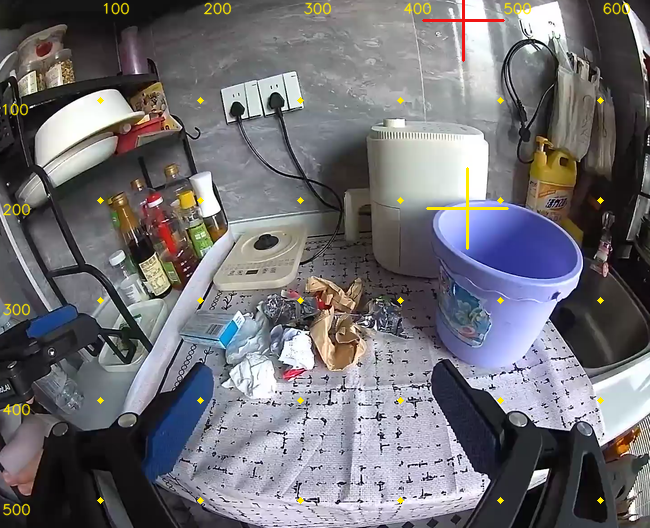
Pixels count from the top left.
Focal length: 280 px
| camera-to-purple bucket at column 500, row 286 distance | 21.0 cm. |
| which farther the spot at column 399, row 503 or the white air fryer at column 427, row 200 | The white air fryer at column 427, row 200. |
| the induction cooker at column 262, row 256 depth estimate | 56.3 cm. |
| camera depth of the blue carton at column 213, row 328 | 39.0 cm. |
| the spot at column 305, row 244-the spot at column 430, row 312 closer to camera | The spot at column 430, row 312. |
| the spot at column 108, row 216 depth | 49.1 cm. |
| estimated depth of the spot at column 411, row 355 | 34.4 cm. |
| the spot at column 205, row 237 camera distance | 58.8 cm. |
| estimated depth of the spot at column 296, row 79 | 48.3 cm. |
